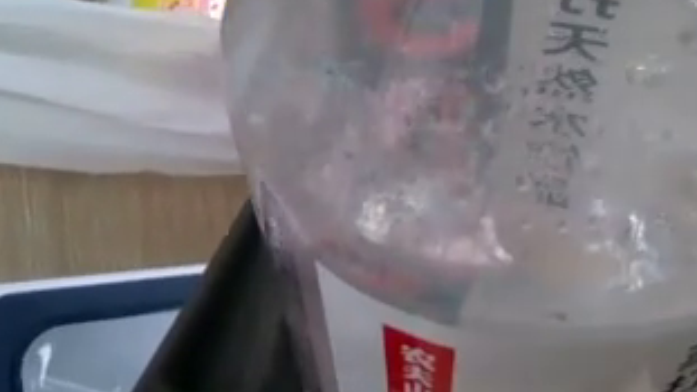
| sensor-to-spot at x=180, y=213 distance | 30 centimeters |
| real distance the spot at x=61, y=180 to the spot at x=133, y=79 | 5 centimeters |
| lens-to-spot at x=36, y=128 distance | 27 centimeters |
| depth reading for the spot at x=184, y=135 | 29 centimeters |
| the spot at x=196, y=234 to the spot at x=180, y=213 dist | 1 centimeter |
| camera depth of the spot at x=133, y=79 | 27 centimeters |
